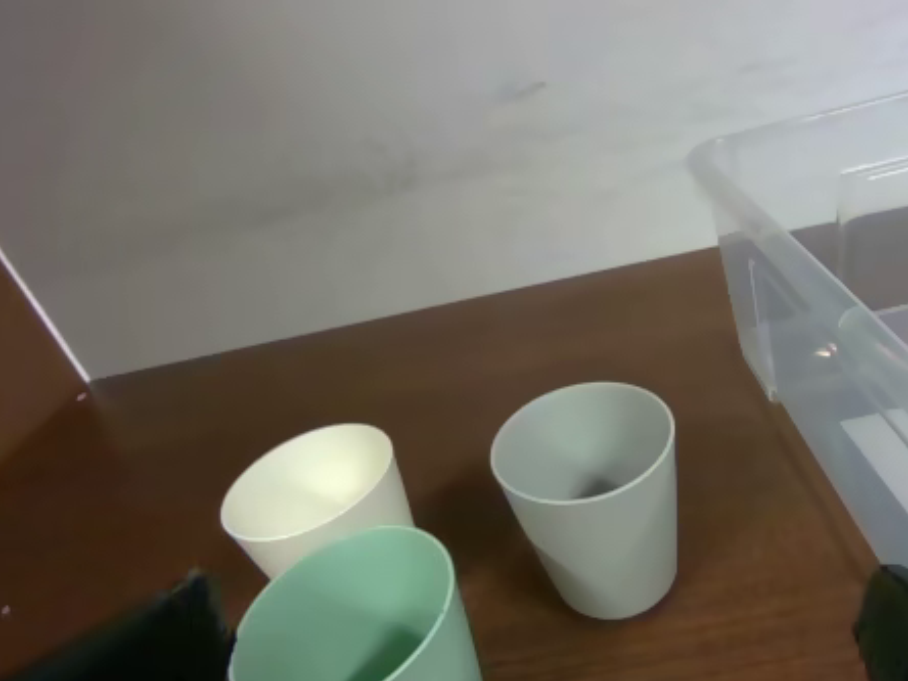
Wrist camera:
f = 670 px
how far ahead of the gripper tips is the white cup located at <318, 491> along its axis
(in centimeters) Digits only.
20.1
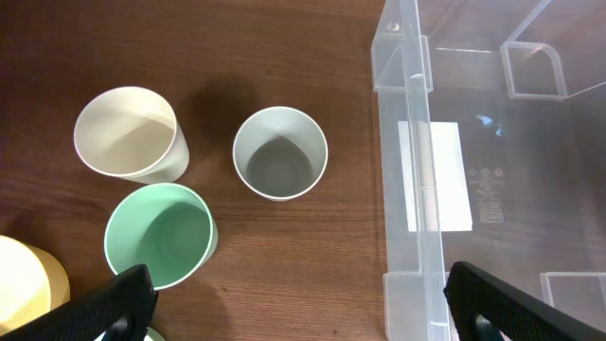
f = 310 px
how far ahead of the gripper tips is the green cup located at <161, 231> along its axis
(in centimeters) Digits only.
17.0
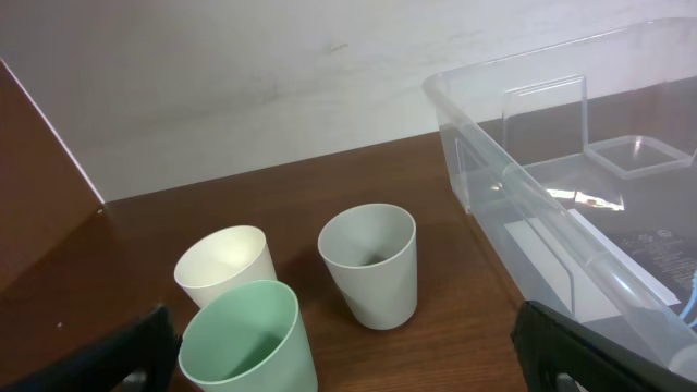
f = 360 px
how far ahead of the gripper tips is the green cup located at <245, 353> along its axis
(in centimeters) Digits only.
11.8
